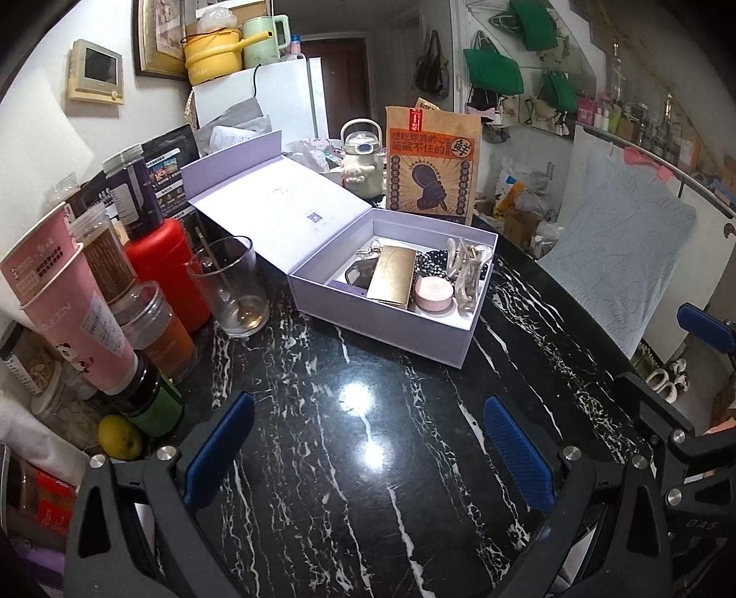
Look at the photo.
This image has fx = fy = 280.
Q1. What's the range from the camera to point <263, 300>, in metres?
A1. I'd say 0.344 metres.

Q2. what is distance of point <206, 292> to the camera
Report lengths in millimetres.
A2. Point <206, 292> sits about 281 millimetres away.

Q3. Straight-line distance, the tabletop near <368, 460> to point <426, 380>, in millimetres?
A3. I'd say 104 millimetres.

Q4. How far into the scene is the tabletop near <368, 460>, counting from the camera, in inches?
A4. The camera is 8.9 inches from the tabletop near <368, 460>.

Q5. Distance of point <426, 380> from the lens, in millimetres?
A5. 285 millimetres or so.

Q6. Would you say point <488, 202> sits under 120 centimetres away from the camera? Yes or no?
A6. No

